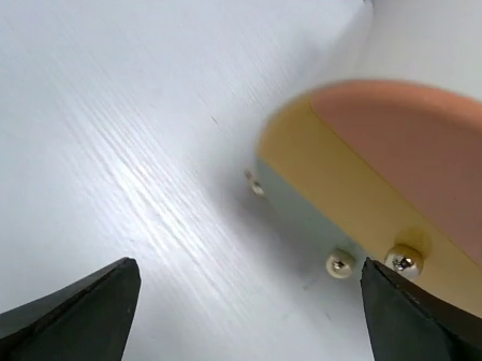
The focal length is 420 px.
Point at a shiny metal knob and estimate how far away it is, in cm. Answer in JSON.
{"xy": [404, 260], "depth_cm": 23.9}
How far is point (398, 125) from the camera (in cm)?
16.6
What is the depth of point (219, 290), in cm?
34.7
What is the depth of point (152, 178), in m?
0.34
